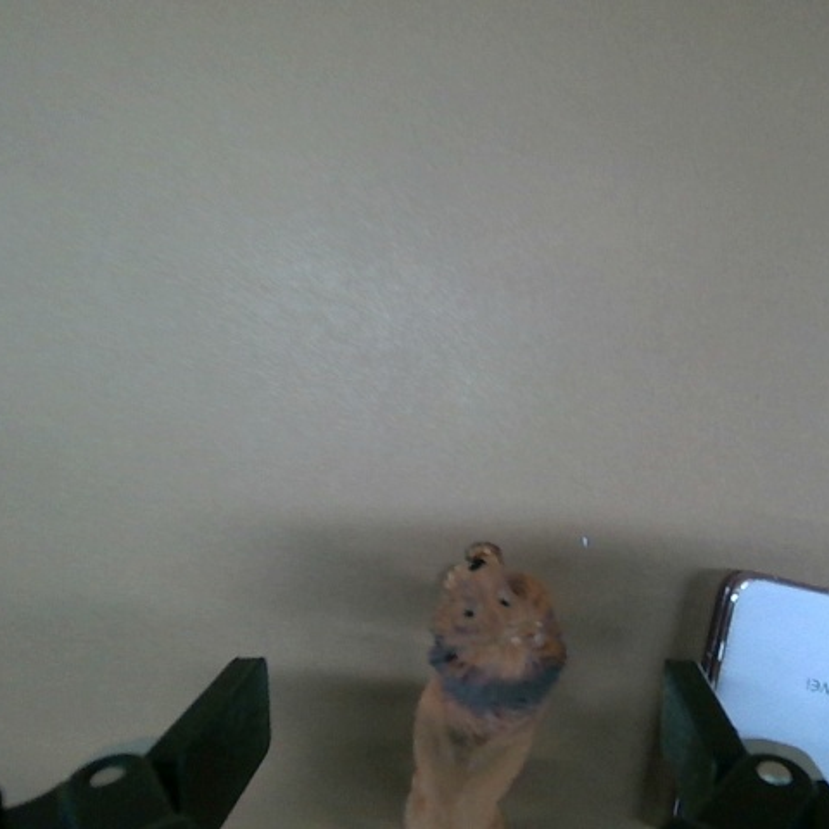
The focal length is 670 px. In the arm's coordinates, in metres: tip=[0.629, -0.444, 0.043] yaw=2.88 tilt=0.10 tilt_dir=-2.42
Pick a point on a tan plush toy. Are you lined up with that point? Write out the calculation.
Tan plush toy: pixel (498, 651)
Going straight down, the gripper lands at: (467, 675)
Error right in the image: about 0.008 m
Error up in the image: about 0.008 m
Image right, in the arm's axes = (cos(yaw), sin(yaw)) = (cos(2.88), sin(2.88)) = (-0.966, 0.259)
Image up, in the arm's axes = (-sin(yaw), cos(yaw)) = (-0.259, -0.966)
Move = error right * image right + error up * image up = 0.008 * (-0.966, 0.259) + 0.008 * (-0.259, -0.966) = (-0.010, -0.006) m
New position = tip + move = (0.629, -0.444) + (-0.010, -0.006) = (0.619, -0.450) m
Length of the move = sqrt((-0.010)^2 + (-0.006)^2) = 0.012 m
Lined up (within 0.02 m)? 0.012 < 0.02, so yes
